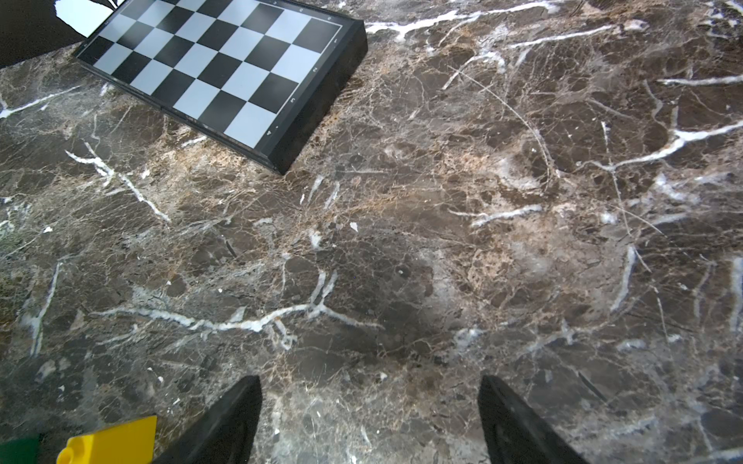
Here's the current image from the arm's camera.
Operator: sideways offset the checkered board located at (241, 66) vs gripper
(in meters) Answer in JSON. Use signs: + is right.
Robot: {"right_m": -0.112}
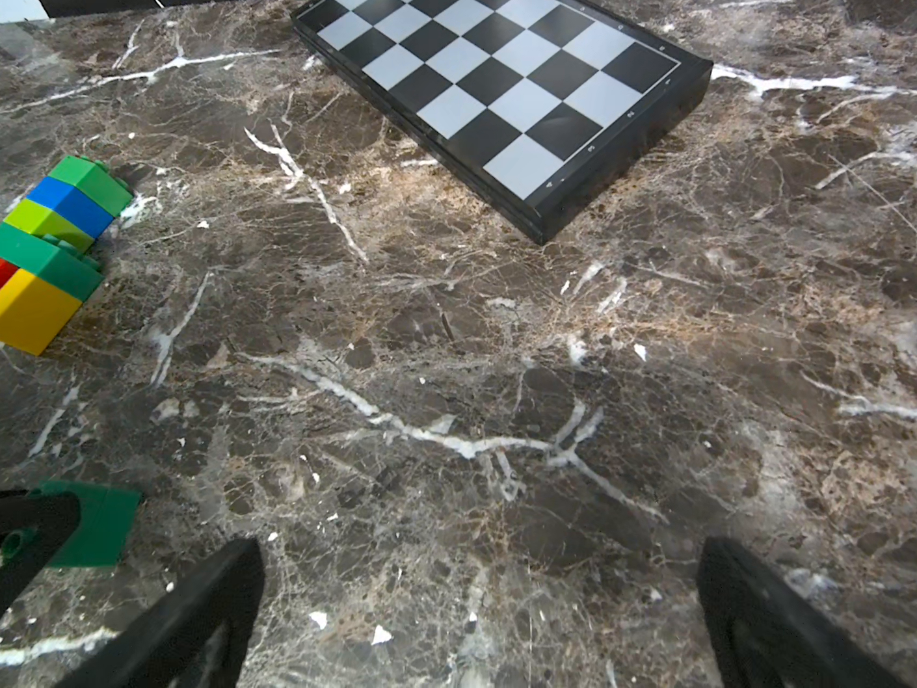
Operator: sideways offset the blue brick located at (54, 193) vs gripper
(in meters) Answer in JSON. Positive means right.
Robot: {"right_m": -0.281}
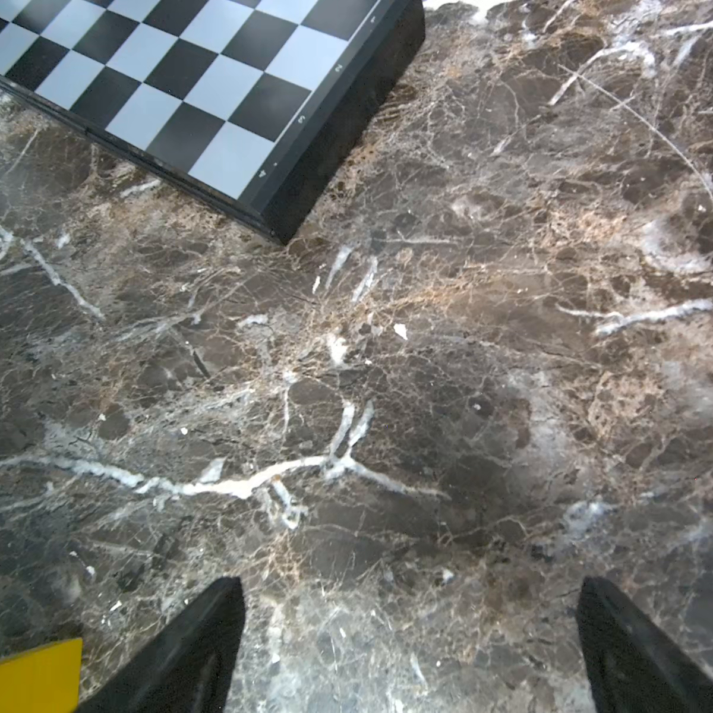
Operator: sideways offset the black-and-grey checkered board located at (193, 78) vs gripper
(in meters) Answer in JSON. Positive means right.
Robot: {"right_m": -0.115}
